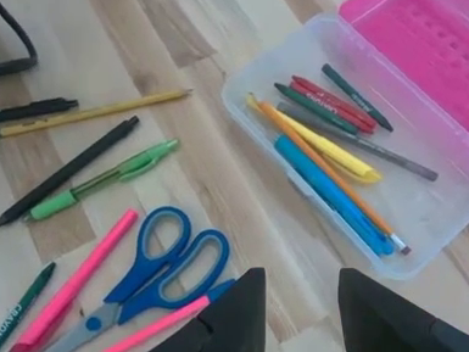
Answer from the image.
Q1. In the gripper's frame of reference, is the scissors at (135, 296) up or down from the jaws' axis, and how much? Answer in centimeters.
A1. 10.8 centimeters down.

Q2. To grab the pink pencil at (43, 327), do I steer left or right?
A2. Left.

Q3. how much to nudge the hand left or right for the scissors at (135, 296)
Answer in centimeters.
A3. 11.0 centimeters left.

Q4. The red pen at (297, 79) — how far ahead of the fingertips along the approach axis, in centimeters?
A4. About 29.0 centimeters.

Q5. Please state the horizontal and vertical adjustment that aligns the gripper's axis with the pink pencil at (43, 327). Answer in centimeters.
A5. 17.6 centimeters left / 12.4 centimeters down.

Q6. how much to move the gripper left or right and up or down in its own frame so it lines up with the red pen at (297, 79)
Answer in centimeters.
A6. 1.9 centimeters right / 4.5 centimeters up.

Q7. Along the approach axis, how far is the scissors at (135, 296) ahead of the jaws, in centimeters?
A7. About 16.5 centimeters.

